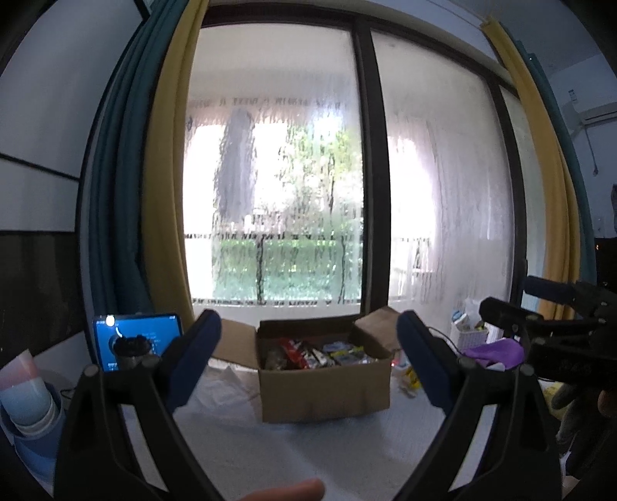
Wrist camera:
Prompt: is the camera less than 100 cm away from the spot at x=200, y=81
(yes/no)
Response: yes

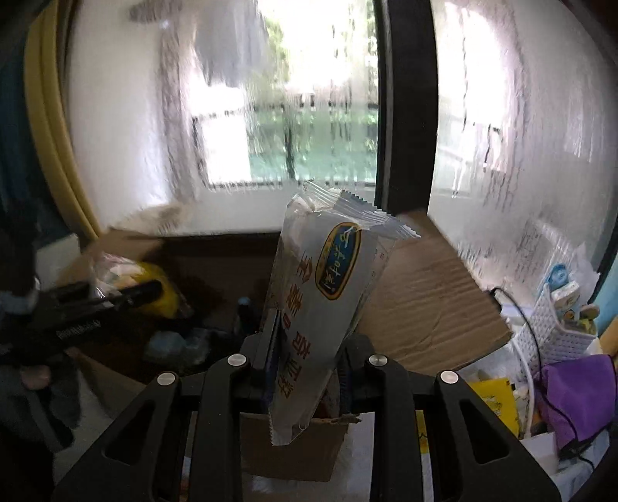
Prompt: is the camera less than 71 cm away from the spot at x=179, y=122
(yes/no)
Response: yes

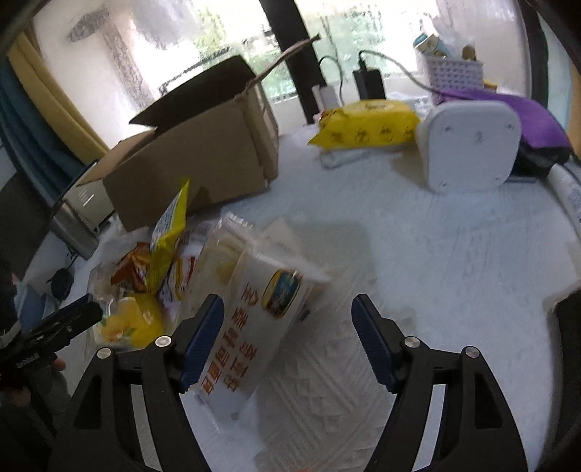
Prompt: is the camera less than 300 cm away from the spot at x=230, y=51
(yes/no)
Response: yes

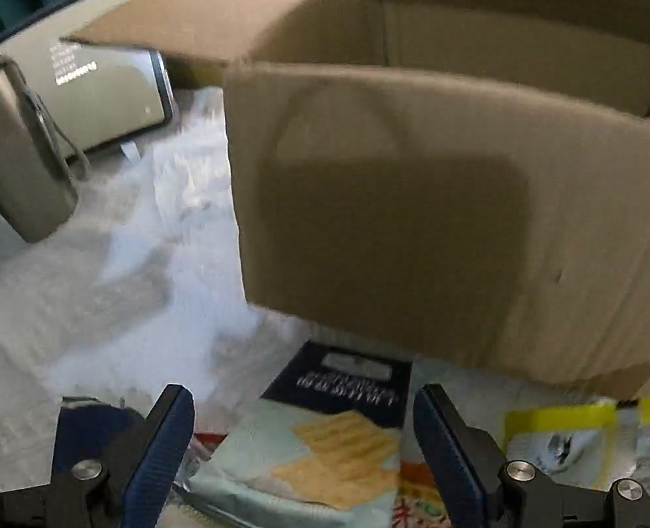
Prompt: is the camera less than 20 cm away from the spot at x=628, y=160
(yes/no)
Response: yes

